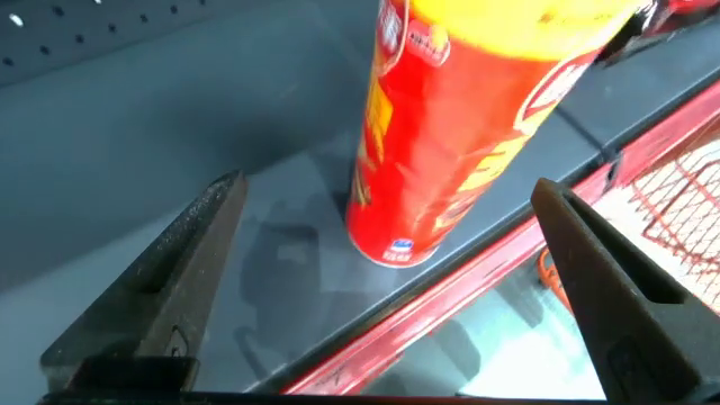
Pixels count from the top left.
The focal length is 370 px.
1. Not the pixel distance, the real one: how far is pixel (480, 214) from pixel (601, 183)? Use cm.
12.0 centimeters.
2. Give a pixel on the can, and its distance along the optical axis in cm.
(438, 134), 12.8 centimeters
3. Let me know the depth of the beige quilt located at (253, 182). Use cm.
Not in the image.
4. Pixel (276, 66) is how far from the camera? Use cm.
30.2 centimeters.
